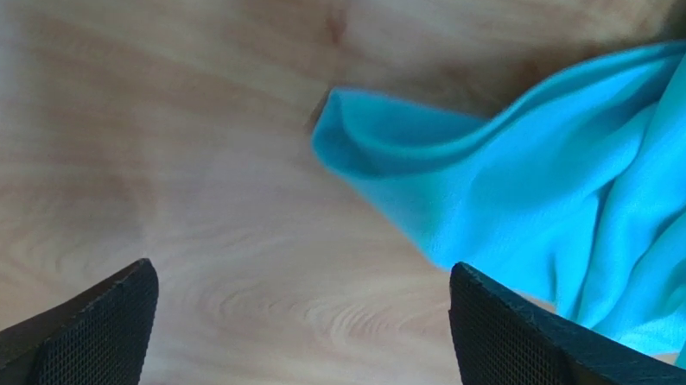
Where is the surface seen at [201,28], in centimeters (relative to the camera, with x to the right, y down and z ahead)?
(-3.2, -3.7, 12.6)

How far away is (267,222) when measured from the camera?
16.5 cm

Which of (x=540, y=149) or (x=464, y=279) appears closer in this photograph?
(x=464, y=279)

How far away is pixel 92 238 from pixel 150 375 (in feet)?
0.212

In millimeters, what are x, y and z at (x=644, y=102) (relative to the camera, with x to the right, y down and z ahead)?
(87, -26, 168)

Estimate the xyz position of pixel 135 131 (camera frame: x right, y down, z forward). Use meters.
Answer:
(-0.052, -0.015, 0.136)

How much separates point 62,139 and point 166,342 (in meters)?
0.081

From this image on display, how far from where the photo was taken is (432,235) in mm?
166

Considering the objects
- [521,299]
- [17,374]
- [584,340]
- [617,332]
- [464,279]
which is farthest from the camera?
[617,332]

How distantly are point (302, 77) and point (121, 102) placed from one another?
0.045 meters

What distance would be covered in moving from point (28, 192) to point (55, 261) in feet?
0.080

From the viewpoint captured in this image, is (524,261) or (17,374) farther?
(524,261)

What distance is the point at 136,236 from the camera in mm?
154

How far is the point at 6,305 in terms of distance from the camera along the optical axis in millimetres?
154

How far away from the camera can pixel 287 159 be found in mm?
154

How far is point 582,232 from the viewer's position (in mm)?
186

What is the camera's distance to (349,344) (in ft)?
0.696

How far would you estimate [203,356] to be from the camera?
0.627ft

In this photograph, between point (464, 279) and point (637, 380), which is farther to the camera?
point (464, 279)

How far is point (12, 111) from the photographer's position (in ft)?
0.405

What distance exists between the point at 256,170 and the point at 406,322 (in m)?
0.095

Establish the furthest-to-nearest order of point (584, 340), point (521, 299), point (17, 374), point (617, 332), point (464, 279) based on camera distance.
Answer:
point (617, 332)
point (464, 279)
point (521, 299)
point (584, 340)
point (17, 374)

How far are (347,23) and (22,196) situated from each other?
92mm
